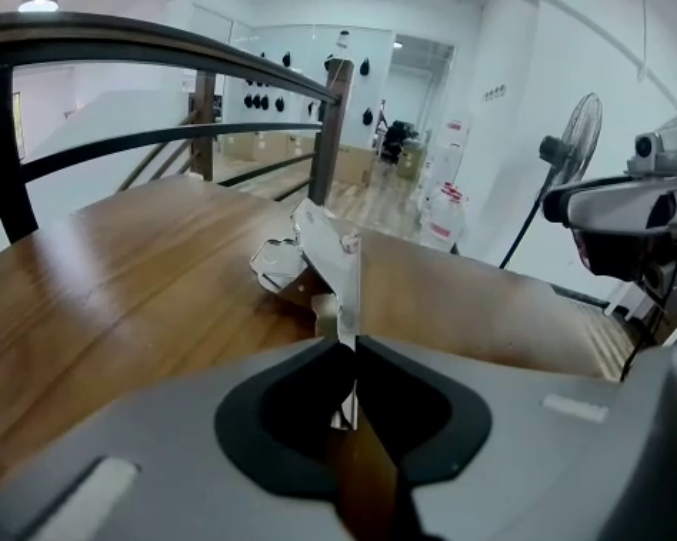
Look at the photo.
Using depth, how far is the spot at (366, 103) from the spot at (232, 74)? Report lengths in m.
2.95 meters or so.
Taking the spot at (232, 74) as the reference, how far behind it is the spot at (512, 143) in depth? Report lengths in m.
0.59 meters more distance.
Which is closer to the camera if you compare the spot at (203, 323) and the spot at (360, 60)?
the spot at (203, 323)
